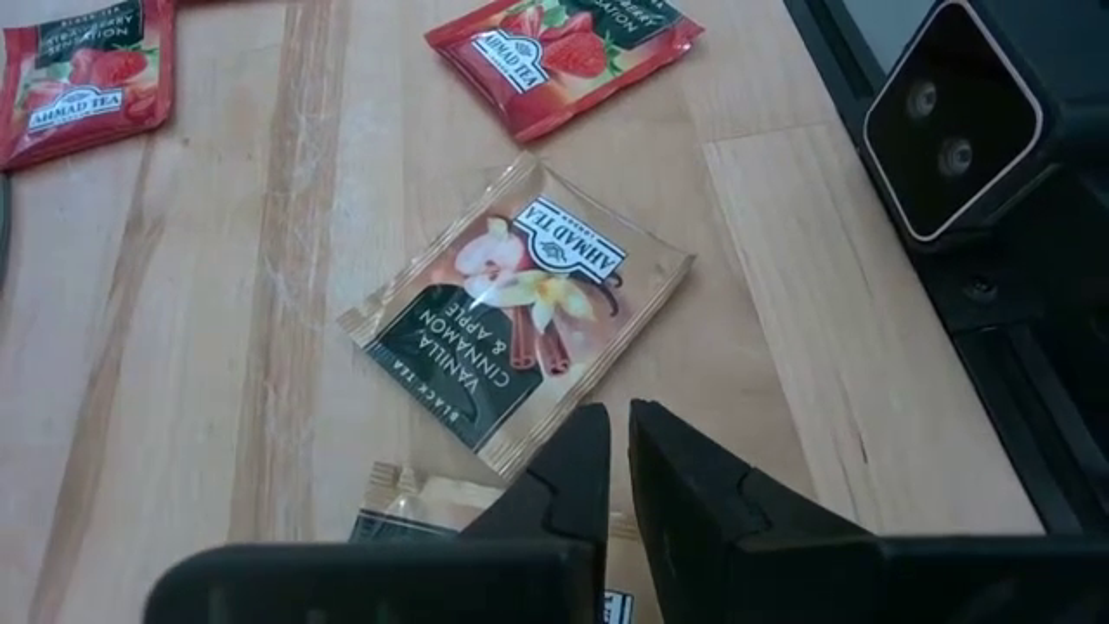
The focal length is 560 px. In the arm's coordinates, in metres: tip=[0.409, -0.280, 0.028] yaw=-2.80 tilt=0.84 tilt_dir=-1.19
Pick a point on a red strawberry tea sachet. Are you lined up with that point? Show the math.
Red strawberry tea sachet: at (548, 54)
Where the gripper would land if lowered vertically: (607, 448)
Error right in the image ≈ -0.015 m
Error up in the image ≈ 0.128 m
Image right, in the arm's axes = (cos(yaw), sin(yaw)) = (cos(-2.80), sin(-2.80)) = (-0.942, -0.335)
Image up, in the arm's axes = (-sin(yaw), cos(yaw)) = (0.335, -0.942)
Move = error right × image right + error up × image up = -0.015 × (-0.942, -0.335) + 0.128 × (0.335, -0.942) = (0.057, -0.116) m
Goal = tip + move = (0.409, -0.280) + (0.057, -0.116) = (0.466, -0.396) m
Distance to move = √(0.057² + (-0.116)²) = 0.129 m
Lined up (within 0.02 m)? 0.129 ≥ 0.02, so no
